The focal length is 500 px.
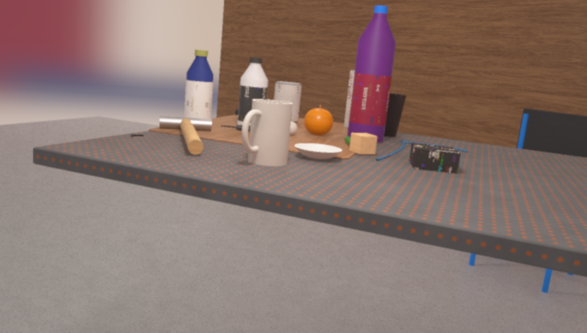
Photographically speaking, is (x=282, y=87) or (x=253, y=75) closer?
(x=253, y=75)

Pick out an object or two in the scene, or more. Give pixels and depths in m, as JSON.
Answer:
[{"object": "hammer", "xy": [188, 130], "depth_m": 0.930}, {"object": "bottle", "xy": [199, 88], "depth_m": 1.135}, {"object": "bowl", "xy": [318, 147], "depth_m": 0.951}, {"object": "mug", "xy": [267, 132], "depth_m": 0.800}]

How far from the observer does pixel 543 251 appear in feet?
1.79

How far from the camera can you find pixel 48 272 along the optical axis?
215.6 centimetres

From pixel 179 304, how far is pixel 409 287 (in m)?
1.06

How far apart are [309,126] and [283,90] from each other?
24.0cm

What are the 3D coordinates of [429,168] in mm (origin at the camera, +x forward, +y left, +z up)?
(904, -245, -4)

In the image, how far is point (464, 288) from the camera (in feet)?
7.91

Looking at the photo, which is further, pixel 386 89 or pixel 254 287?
pixel 254 287

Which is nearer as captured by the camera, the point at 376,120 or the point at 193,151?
the point at 193,151

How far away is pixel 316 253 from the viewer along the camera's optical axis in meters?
2.67

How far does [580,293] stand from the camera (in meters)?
2.49

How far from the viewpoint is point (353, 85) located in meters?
1.19

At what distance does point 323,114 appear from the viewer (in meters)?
1.18

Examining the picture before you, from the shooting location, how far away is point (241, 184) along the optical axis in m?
0.68

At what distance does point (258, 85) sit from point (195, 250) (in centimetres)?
155.3

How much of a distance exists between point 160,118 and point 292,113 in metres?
0.44

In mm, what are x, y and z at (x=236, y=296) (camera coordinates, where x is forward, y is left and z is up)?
(2104, 239, -542)
